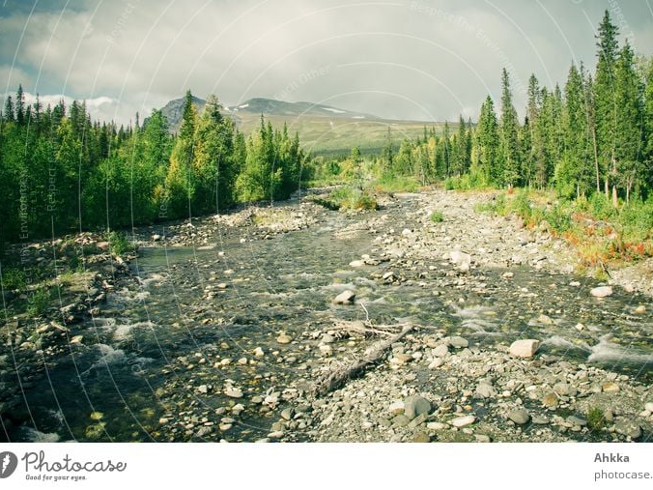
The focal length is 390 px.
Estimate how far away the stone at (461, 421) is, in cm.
599.2
